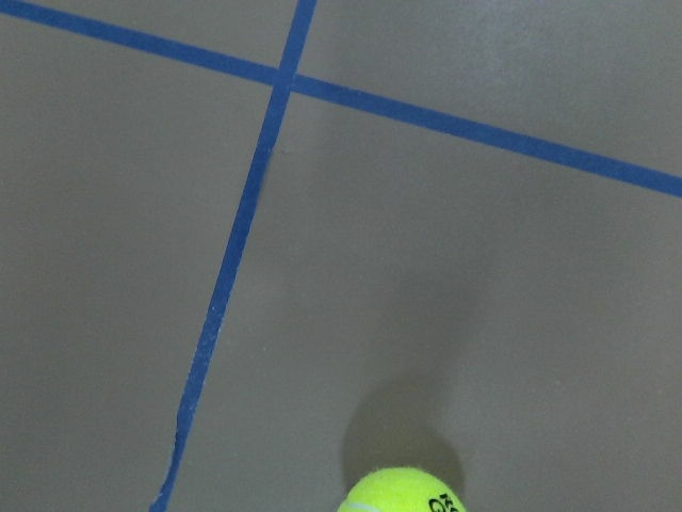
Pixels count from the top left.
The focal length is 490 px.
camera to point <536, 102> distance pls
I'd estimate 26 cm.
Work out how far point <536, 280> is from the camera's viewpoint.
I'd estimate 26 cm.
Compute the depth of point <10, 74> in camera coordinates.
29 cm, roughly.
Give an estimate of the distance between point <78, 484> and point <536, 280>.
I get 29 cm.
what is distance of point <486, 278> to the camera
It's 27 cm away.
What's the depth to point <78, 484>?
Maybe 29 cm.
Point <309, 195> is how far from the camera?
27 cm, roughly.
